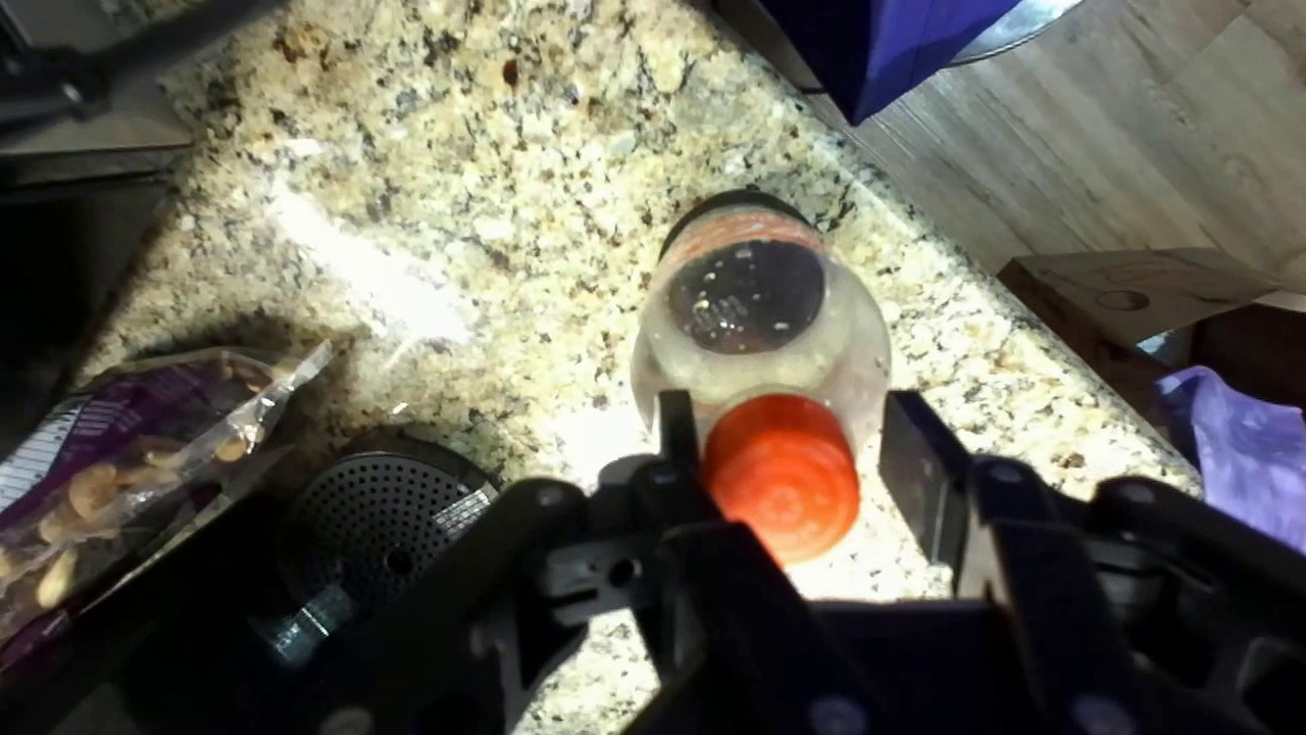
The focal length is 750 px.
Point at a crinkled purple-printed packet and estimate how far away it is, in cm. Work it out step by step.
Position in the image: (134, 452)
Edge pixels: (72, 396), (181, 526)
Apparent size = √((181 - 72)² + (526 - 396)²) = 170 px
Real size ≈ 7.5 cm
Depth = focal length × real size / apparent size = 750 × 7.5 / 170 = 33.1 cm
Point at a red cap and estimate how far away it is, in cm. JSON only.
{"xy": [777, 455], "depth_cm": 14.3}
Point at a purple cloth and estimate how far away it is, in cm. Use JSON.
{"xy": [1240, 435], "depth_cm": 40.1}
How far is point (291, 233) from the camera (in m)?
0.36
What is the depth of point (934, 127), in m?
1.14
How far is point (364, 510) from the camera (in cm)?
36.8
